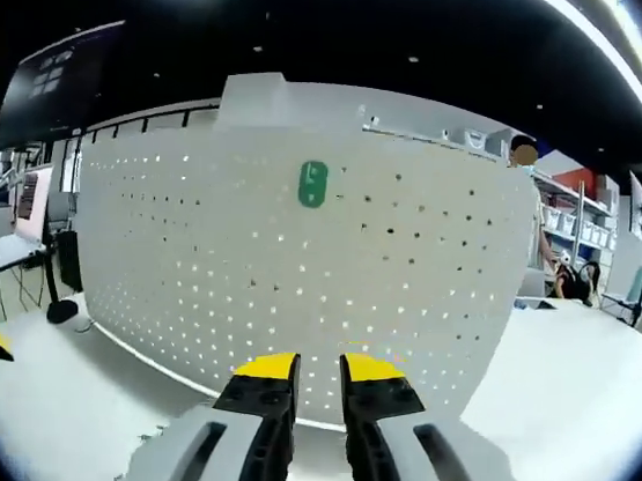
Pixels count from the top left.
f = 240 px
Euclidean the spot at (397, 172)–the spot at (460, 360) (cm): 22.2
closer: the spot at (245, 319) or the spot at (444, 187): spot at (444, 187)
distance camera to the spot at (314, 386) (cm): 25.7
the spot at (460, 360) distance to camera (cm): 22.6
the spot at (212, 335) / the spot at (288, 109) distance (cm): 286.2
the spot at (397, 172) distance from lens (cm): 21.1
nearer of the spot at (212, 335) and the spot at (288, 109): spot at (212, 335)
